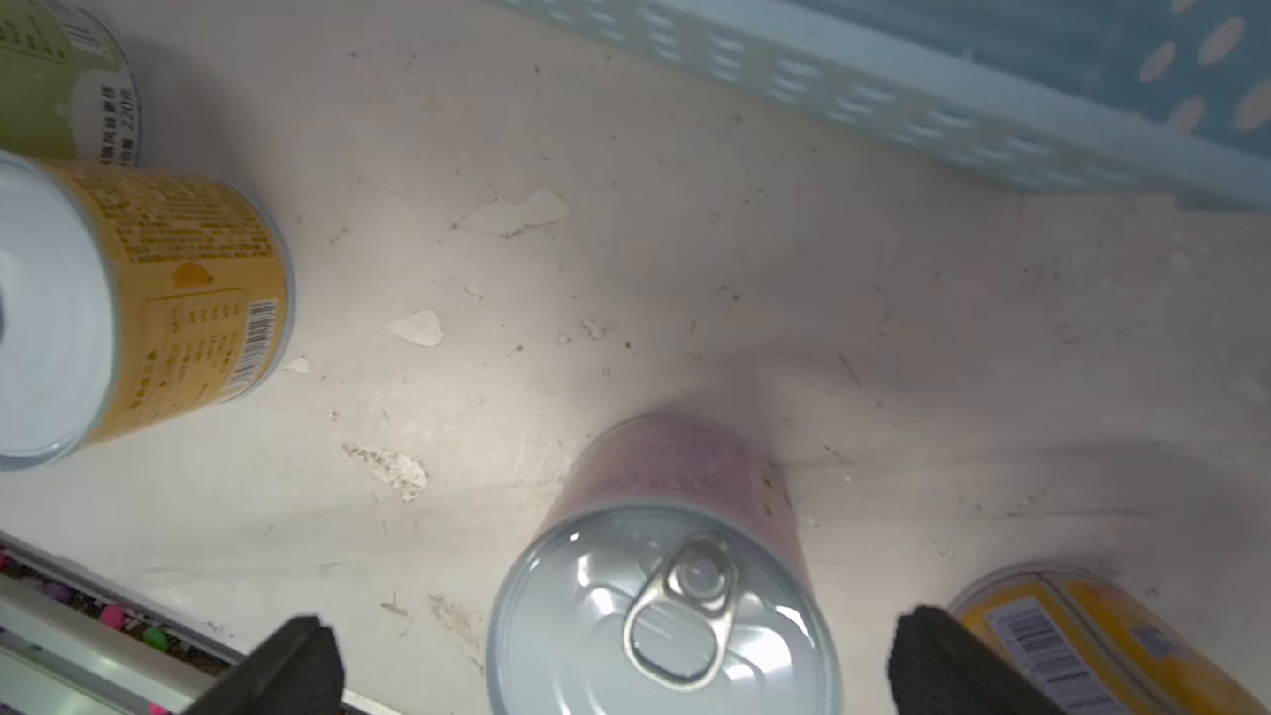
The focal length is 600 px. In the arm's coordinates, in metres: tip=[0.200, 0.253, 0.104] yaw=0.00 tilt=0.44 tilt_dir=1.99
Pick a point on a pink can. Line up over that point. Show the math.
Pink can: at (662, 657)
Where the gripper would land: (639, 553)
Error right in the picture ≈ 0.005 m
Error up in the picture ≈ -0.021 m
Picture right, in the arm's axes = (cos(yaw), sin(yaw)) = (cos(0.00), sin(0.00)) = (1.000, 0.000)
Picture up, in the arm's axes = (-sin(yaw), cos(yaw)) = (0.000, 1.000)
Move = error right * picture right + error up * picture up = 0.005 * (1.000, 0.000) + (-0.021) * (0.000, 1.000) = (0.005, -0.021) m
Target = tip + move = (0.200, 0.253) + (0.005, -0.021) = (0.205, 0.232) m
Distance to move = sqrt(0.005^2 + (-0.021)^2) = 0.022 m
Lined up to begin with (within 0.02 m)? 0.022 >= 0.02, so no
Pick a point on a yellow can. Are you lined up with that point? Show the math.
Yellow can: at (80, 300)
Where the gripper would land: (639, 553)
Error right in the picture ≈ -0.135 m
Error up in the picture ≈ 0.047 m
Picture right, in the arm's axes = (cos(yaw), sin(yaw)) = (cos(0.00), sin(0.00)) = (1.000, 0.000)
Picture up, in the arm's axes = (-sin(yaw), cos(yaw)) = (0.000, 1.000)
Move = error right * picture right + error up * picture up = -0.135 * (1.000, 0.000) + 0.047 * (0.000, 1.000) = (-0.135, 0.047) m
Target = tip + move = (0.200, 0.253) + (-0.135, 0.047) = (0.065, 0.300) m
Distance to move = sqrt((-0.135)^2 + 0.047^2) = 0.143 m
Lined up (within 0.02 m)? 0.143 >= 0.02, so no
